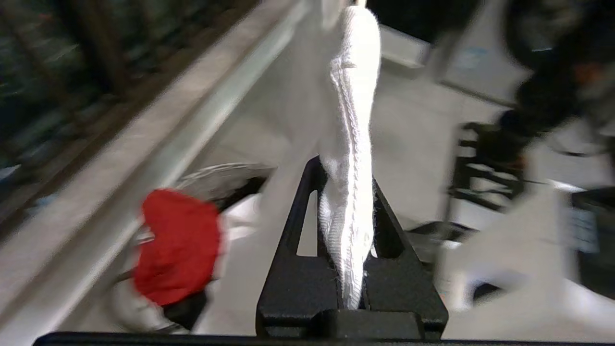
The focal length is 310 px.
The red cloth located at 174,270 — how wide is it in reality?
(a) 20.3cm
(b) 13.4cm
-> b
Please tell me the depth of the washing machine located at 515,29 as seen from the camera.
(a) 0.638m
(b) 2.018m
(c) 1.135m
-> c
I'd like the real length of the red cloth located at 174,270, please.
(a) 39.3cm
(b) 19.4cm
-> b
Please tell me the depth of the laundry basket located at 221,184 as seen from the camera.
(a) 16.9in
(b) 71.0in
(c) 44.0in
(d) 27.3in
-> d
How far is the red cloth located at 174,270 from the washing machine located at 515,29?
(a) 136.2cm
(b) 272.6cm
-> a
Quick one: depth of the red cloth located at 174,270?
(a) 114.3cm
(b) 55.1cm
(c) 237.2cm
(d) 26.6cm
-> b
